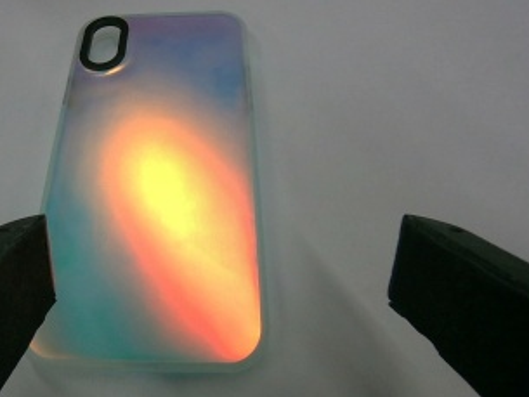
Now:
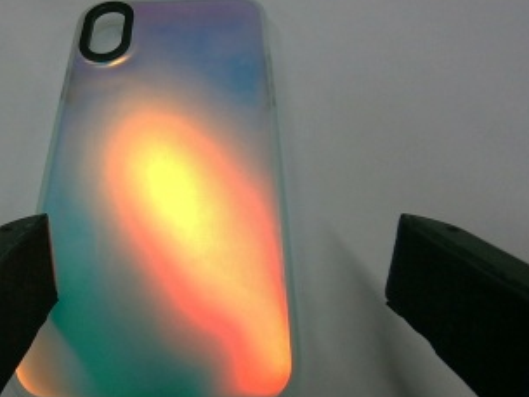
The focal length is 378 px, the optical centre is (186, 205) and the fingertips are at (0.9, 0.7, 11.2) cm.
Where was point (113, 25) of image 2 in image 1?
[110, 37]
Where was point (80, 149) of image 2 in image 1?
[80, 149]
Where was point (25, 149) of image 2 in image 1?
[30, 148]
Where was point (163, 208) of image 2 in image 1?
[153, 198]
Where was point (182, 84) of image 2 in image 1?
[172, 90]
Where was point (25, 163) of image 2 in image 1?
[30, 161]
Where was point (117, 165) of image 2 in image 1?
[113, 162]
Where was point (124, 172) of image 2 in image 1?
[119, 168]
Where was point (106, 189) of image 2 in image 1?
[103, 183]
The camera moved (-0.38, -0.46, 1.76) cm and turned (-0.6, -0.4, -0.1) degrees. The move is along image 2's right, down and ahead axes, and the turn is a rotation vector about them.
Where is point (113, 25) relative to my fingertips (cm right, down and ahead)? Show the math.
Same point in image 1: (110, 37)
Lens distortion: small
With the camera's turn undone = (110, 37) rotated by (0.6, 0.4, 0.1) degrees = (113, 32)
Shift in y = 32 - 25 = 7 px, too small to triangulate
Depth by eye ~ 15.5 cm
Right of the camera = (x - centre x) * depth / focal length = (113 - 186) * 15.5 / 378 = -3.0 cm
Down from the camera = (y - centre y) * depth / focal length = (25 - 205) * 15.5 / 378 = -7.4 cm
Offset = (right, down, depth) - fingertips = (-3.0, -7.4, 15.5) - (0.9, 0.7, 11.2) = (-3.9, -8.1, 4.3) cm
Between the fingers? no
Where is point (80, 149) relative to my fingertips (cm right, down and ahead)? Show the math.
Same point in image 1: (80, 149)
Lens distortion: small
With the camera's turn undone = (80, 149) rotated by (0.6, 0.4, 0.1) degrees = (83, 145)
Shift in y = 145 - 149 = -4 px, too small to triangulate
Depth by eye ~ 12.9 cm
Right of the camera = (x - centre x) * depth / focal length = (80 - 186) * 12.9 / 378 = -3.6 cm
Down from the camera = (y - centre y) * depth / focal length = (149 - 205) * 12.9 / 378 = -1.9 cm
Offset = (right, down, depth) - fingertips = (-3.6, -1.9, 12.9) - (0.9, 0.7, 11.2) = (-4.5, -2.6, 1.7) cm
Between the fingers? no
